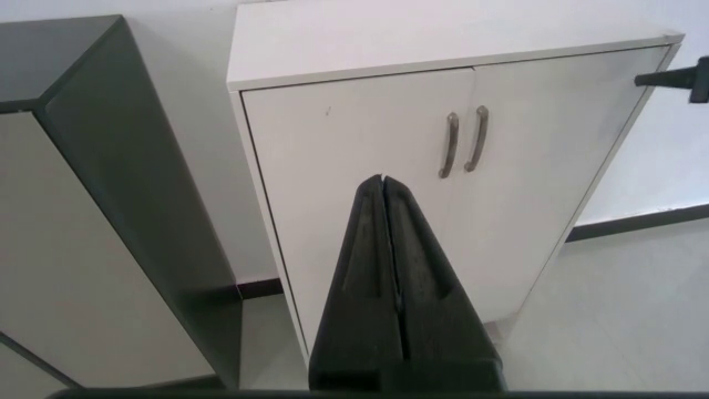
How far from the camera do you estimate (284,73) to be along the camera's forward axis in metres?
0.367

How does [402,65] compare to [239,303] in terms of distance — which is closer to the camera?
[402,65]

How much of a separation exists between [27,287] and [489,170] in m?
0.668

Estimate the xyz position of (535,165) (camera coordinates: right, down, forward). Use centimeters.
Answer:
(26.6, -5.7, 52.7)

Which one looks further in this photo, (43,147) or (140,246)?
(140,246)

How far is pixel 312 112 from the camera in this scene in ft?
1.299

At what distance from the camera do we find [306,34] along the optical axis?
442 millimetres

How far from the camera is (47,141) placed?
0.365 m

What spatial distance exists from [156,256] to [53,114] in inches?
10.32

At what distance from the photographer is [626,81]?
454 mm

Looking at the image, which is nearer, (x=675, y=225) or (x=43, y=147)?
(x=43, y=147)

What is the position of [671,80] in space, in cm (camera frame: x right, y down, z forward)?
(37.4, -14.6, 42.1)

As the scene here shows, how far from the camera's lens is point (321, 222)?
0.518 m

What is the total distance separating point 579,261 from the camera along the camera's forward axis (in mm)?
1148

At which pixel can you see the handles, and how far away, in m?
(451, 146), 0.449 m

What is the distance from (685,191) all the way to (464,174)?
1127 millimetres

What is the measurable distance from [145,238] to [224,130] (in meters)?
0.272

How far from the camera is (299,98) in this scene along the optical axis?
0.381 m
